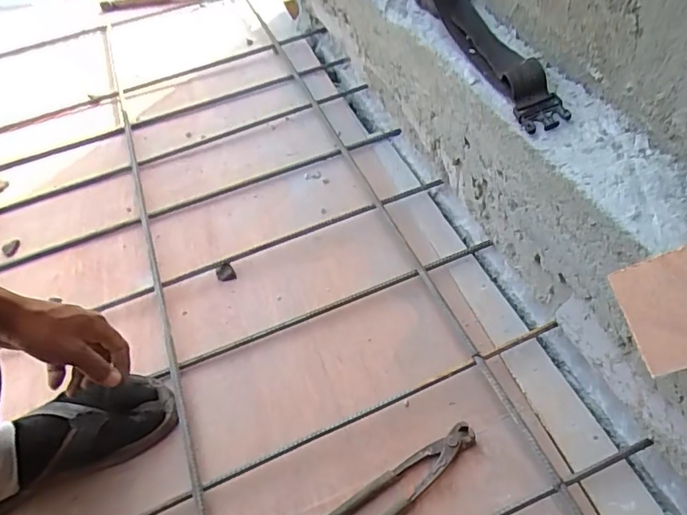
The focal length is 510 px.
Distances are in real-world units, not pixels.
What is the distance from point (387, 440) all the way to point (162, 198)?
0.60m

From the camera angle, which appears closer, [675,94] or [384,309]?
[675,94]

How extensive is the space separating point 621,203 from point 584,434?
0.28 m

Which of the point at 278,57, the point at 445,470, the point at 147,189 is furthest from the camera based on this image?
the point at 278,57

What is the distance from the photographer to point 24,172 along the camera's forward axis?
1072mm

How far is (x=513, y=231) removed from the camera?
58.4 centimetres

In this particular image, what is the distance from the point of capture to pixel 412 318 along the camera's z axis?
68.7cm

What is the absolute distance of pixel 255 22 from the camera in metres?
1.23

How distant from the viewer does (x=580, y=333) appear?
0.52m

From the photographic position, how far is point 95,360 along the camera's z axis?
23.29 inches

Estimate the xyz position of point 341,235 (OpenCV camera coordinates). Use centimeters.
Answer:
(0.3, -3.0, 81.1)

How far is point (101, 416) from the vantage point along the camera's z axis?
63.5 centimetres

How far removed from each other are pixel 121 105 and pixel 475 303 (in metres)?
0.84

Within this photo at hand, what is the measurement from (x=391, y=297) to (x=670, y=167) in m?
0.40

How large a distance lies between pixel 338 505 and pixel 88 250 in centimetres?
59.1

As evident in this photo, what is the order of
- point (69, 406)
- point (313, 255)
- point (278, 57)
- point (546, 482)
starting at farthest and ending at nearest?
point (278, 57), point (313, 255), point (69, 406), point (546, 482)

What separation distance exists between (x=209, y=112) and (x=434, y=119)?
1.909ft

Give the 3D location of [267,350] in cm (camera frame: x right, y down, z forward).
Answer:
(-9.7, 12.9, 70.2)

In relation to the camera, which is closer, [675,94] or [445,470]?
[675,94]

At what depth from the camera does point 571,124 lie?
1.518 ft

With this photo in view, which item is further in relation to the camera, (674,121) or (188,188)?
(188,188)

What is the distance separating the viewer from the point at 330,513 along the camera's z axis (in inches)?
21.19

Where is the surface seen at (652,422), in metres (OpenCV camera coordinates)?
(0.304, 0.163, 0.441)
